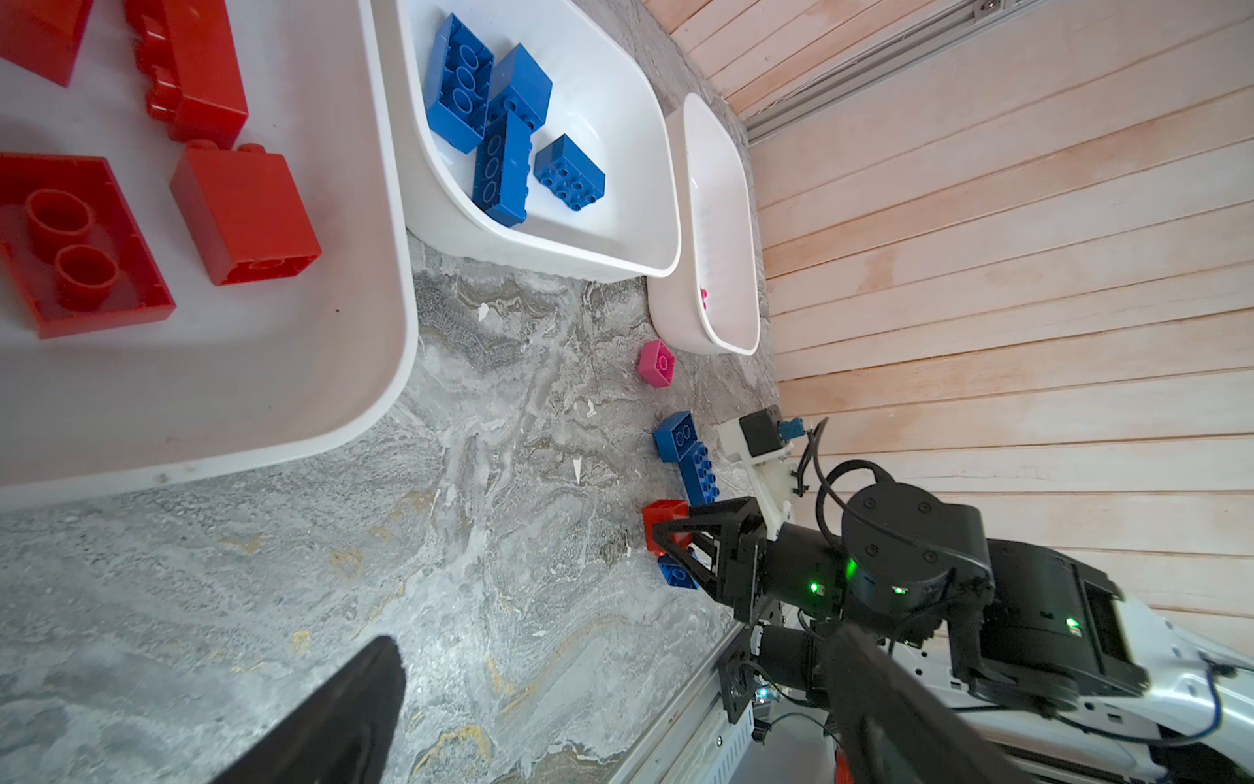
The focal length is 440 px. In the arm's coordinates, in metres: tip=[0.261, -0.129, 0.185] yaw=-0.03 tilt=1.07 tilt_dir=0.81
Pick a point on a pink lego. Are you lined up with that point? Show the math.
Pink lego: at (655, 366)
Where the gripper would land, going straight down: (312, 588)
Error right in the image: about 0.250 m
Error up in the image: about 0.158 m
Image right, in the arm's axes = (cos(yaw), sin(yaw)) = (cos(-0.03), sin(-0.03)) = (1.000, -0.030)
Image up, in the arm's axes = (-sin(yaw), cos(yaw)) = (0.030, 1.000)
Move = error right * image right + error up * image up = 0.250 * (1.000, -0.030) + 0.158 * (0.030, 1.000) = (0.255, 0.150) m
New position = tip + move = (0.261, -0.129) + (0.255, 0.150) = (0.516, 0.021) m
Length of the move = sqrt(0.255^2 + 0.150^2) = 0.296 m
Lined up (within 0.02 m)? 0.296 >= 0.02, so no
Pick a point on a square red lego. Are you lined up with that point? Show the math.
Square red lego: at (237, 197)
Where the gripper would land, going straight down: (312, 588)
Error right in the image: about -0.057 m
Error up in the image: about 0.138 m
Image right, in the arm's axes = (cos(yaw), sin(yaw)) = (cos(-0.03), sin(-0.03)) = (1.000, -0.030)
Image up, in the arm's axes = (-sin(yaw), cos(yaw)) = (0.030, 1.000)
Move = error right * image right + error up * image up = -0.057 * (1.000, -0.030) + 0.138 * (0.030, 1.000) = (-0.053, 0.140) m
New position = tip + move = (0.261, -0.129) + (-0.053, 0.140) = (0.208, 0.011) m
Length of the move = sqrt((-0.053)^2 + 0.140^2) = 0.150 m
Lined up (within 0.02 m)? 0.150 >= 0.02, so no
